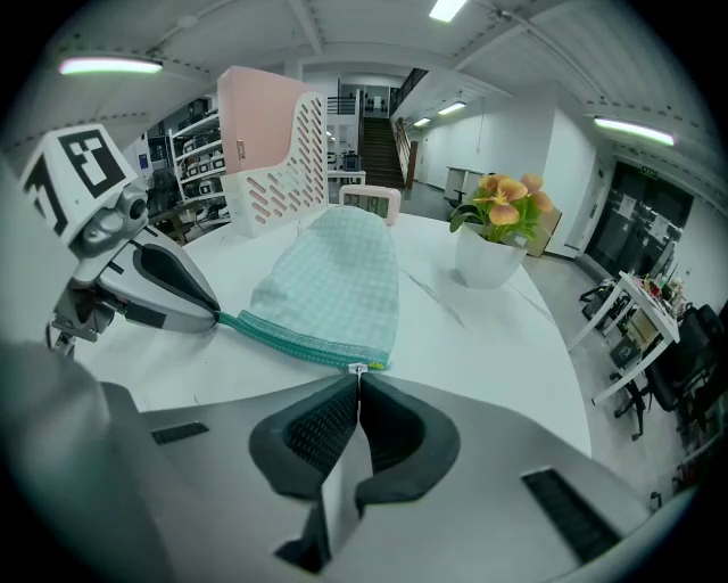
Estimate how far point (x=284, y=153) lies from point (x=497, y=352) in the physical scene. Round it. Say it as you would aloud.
Forty-six centimetres.

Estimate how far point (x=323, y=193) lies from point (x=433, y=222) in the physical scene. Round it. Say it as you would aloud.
Thirty centimetres.

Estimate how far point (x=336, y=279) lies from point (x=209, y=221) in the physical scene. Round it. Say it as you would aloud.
Three hundred fifty-eight centimetres.

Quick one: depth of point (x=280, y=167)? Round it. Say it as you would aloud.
Twenty-nine centimetres.

